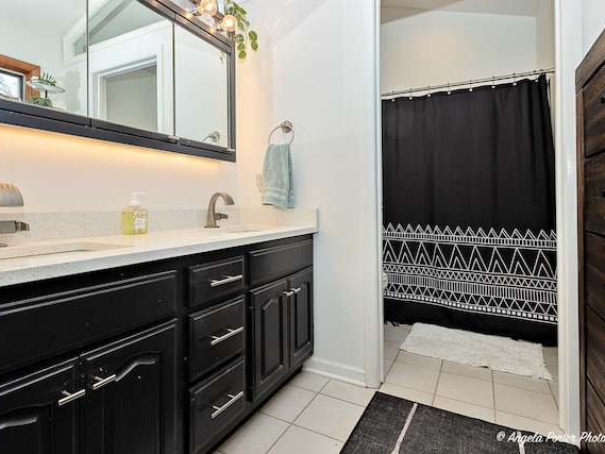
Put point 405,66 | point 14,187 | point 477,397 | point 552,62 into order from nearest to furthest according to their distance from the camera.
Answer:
1. point 14,187
2. point 477,397
3. point 552,62
4. point 405,66

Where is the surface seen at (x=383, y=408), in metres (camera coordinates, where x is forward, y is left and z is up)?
(1.62, -0.40, -0.90)

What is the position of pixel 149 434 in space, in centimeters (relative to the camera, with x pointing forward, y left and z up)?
(102, 47, -63)

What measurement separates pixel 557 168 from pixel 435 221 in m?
1.32

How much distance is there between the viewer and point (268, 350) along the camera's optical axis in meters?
1.56

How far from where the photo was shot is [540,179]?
235 cm

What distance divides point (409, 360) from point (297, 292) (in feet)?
3.18

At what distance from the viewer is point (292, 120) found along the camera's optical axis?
79.5 inches

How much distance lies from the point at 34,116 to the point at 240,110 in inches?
47.0

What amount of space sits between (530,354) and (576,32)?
75.9 inches

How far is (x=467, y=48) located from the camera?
267cm

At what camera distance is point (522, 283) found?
2.44m

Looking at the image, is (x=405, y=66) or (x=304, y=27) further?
(x=405, y=66)

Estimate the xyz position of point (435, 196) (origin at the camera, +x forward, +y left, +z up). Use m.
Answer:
(2.71, -1.11, 0.26)

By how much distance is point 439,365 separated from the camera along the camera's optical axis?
2.09 meters

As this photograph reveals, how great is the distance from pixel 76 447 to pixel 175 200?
1244 mm

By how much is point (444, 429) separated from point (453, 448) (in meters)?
0.12

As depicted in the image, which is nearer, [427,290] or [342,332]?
[342,332]

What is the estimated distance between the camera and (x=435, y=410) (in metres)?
1.59

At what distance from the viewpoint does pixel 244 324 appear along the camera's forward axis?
55.6 inches

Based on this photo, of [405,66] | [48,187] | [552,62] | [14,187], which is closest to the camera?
[14,187]

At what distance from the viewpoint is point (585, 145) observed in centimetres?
117
